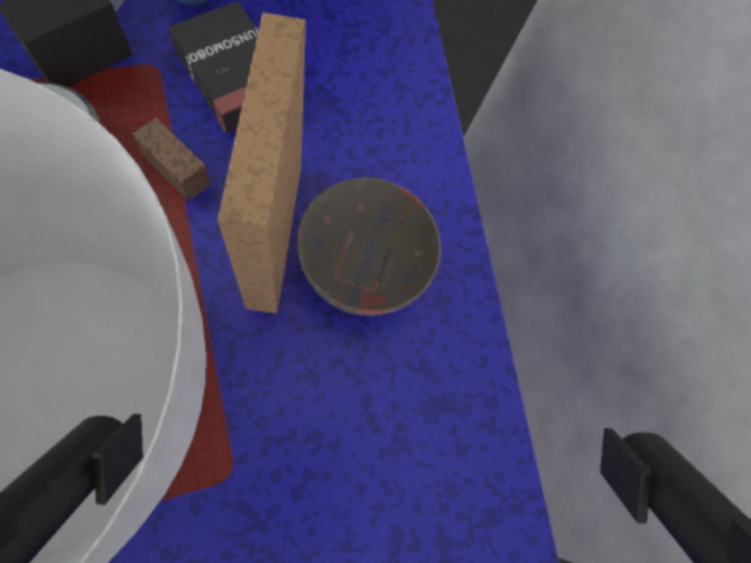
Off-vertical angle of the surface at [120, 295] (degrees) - 90°
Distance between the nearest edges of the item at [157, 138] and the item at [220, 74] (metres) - 0.04 metres
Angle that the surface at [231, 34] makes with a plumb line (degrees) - 90°
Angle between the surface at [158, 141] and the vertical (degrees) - 90°
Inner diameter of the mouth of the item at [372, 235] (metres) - 0.10 metres
